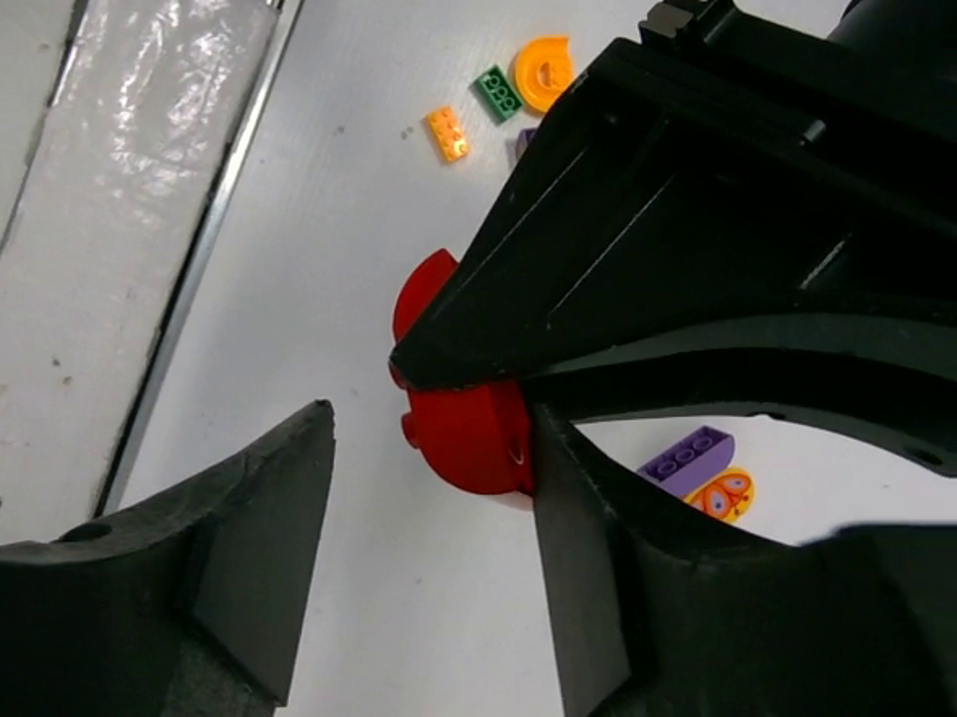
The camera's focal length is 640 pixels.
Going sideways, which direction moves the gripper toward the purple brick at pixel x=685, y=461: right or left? right
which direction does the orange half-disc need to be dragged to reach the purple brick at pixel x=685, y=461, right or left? right
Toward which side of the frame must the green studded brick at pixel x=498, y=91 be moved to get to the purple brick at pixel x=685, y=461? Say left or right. right
